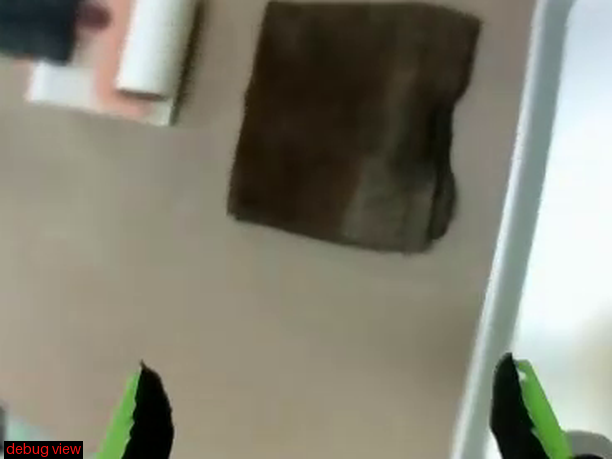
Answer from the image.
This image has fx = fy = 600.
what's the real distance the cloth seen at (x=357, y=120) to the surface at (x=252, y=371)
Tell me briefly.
Best guess: 7.8 in.

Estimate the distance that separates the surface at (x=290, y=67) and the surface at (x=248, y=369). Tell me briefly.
About 8.8 in, straight-line.

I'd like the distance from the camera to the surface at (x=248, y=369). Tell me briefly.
About 17.4 in from the camera.

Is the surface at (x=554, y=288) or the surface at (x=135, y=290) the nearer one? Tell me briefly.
the surface at (x=554, y=288)

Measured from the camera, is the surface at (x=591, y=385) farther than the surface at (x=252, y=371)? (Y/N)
N

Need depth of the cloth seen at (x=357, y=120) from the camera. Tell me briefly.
That's 15.4 in.

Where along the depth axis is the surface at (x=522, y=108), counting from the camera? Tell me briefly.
Depth: 12.7 in.

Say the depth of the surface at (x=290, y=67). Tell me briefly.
Around 16.6 in.

